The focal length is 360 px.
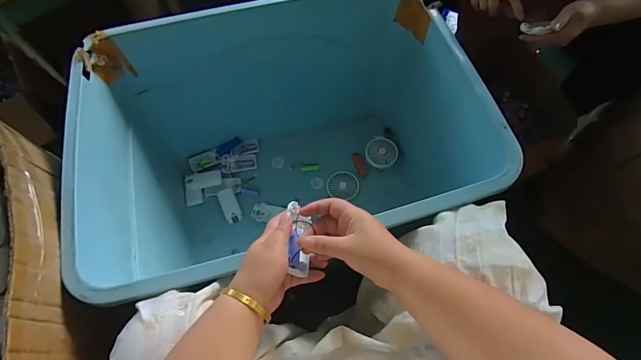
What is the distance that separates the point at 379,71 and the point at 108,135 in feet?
1.973

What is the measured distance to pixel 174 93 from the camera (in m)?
0.878

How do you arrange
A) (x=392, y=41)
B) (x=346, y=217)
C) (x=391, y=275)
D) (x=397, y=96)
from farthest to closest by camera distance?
1. (x=397, y=96)
2. (x=392, y=41)
3. (x=346, y=217)
4. (x=391, y=275)

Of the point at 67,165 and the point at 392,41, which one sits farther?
the point at 392,41

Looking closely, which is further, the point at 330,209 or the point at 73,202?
the point at 73,202

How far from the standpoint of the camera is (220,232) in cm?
92.9

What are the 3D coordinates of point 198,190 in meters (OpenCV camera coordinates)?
(-0.311, 0.028, 0.957)

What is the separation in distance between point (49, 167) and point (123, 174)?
11.2 cm

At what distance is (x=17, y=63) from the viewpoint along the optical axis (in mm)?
1022

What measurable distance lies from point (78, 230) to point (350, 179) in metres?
0.604

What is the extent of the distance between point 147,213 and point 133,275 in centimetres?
14.3

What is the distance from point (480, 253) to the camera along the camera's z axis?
0.428m

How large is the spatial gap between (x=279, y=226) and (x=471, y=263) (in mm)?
236

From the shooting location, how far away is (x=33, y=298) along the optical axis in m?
0.458

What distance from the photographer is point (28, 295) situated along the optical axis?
454 millimetres

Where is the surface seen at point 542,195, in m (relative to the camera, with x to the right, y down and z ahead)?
(0.562, 0.041, 0.882)

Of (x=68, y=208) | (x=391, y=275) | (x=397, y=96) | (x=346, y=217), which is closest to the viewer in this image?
(x=391, y=275)

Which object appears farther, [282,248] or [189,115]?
[189,115]

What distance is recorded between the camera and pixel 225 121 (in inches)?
39.00

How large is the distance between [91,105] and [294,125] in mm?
509

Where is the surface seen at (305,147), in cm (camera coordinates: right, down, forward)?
(-3.8, -9.1, 101.3)

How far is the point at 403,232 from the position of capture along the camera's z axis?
1.774 feet

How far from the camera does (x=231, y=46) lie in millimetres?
866
